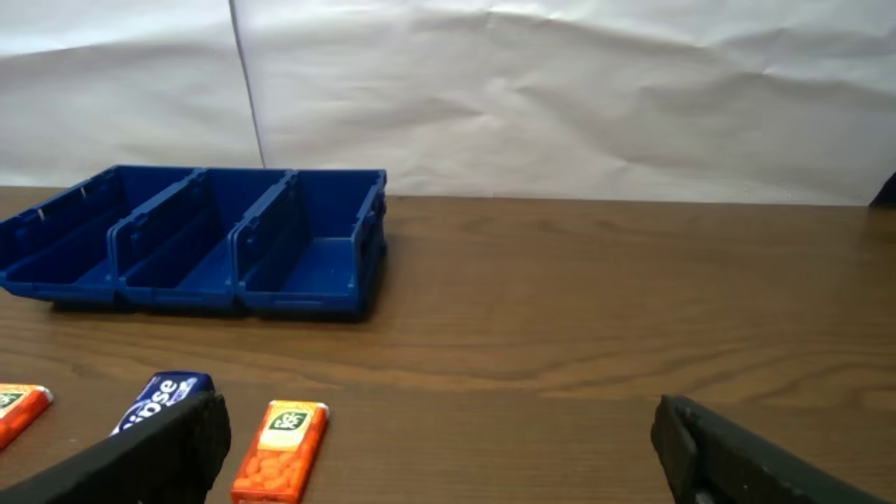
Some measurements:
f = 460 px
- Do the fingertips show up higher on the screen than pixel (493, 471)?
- Yes.
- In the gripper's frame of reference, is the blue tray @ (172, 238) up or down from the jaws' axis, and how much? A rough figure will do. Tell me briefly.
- Go 0.11 metres down.
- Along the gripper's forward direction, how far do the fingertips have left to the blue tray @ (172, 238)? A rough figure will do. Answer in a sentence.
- In the gripper's forward direction, the gap from the tips to the blue tray @ (172, 238) measures 0.30 metres.
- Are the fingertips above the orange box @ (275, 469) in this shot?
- Yes.
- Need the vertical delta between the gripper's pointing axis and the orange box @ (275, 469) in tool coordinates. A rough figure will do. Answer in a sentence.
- According to the wrist camera, the orange box @ (275, 469) sits relative to the claw's center line at 0.15 metres down.
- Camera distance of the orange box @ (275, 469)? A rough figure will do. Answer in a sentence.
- The orange box @ (275, 469) lies at roughly 0.25 metres from the camera.
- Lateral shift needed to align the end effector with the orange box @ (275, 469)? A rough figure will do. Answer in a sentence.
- To line the gripper up with the orange box @ (275, 469), it needs to move 0.10 metres left.
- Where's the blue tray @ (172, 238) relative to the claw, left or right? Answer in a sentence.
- Aligning the TCP with the blue tray @ (172, 238) requires a shift to the left.
